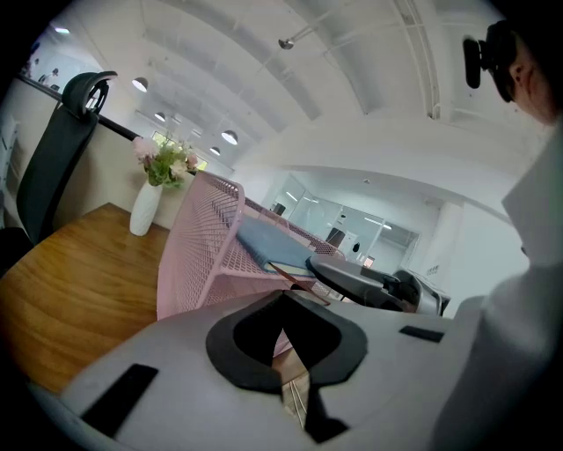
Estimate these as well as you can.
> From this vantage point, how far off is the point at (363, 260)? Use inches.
around 112.2 inches
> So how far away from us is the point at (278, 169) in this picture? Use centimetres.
around 333.9 centimetres
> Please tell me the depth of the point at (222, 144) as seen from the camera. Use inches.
around 182.6 inches
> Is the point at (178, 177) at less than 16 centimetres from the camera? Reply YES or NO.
NO
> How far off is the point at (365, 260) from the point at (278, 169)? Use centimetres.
around 315.1 centimetres
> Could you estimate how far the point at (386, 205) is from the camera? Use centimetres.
around 269.3 centimetres
